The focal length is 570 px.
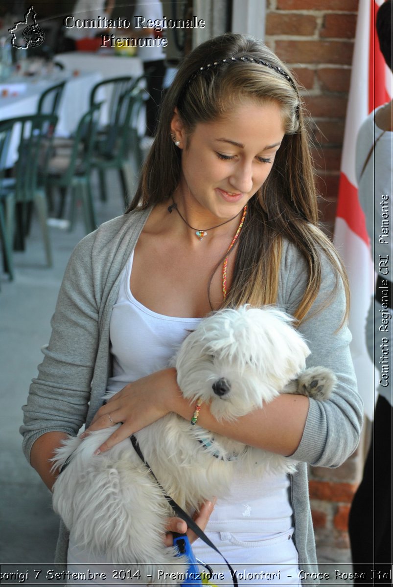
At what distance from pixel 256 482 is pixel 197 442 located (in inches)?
7.7

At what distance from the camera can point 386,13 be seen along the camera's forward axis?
157 centimetres

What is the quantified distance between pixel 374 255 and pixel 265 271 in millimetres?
628

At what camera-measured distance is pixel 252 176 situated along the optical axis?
123cm

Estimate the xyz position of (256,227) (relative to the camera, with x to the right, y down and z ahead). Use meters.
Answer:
(0.15, -0.16, 1.39)

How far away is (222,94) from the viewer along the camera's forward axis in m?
1.19

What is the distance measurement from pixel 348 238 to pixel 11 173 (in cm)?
457

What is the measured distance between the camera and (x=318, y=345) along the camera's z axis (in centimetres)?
125

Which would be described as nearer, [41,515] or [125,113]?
[41,515]

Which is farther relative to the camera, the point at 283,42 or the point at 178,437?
the point at 283,42

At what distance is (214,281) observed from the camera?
1.34 metres

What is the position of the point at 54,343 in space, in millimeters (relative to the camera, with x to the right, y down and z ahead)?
(-343, 120, 1382)

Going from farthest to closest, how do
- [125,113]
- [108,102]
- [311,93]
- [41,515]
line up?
[108,102]
[125,113]
[41,515]
[311,93]

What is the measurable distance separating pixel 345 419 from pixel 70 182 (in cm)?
460

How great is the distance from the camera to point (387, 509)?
1.79 metres

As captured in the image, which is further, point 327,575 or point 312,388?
point 327,575

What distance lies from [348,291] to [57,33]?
4.45 metres

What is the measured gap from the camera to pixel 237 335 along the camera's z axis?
3.55ft

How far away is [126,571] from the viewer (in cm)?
118

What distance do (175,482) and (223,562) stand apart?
23 centimetres

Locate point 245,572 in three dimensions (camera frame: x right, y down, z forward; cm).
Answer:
(11, 60, 123)

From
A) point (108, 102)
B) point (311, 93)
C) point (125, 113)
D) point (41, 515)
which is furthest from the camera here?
point (108, 102)

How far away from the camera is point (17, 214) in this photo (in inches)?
206
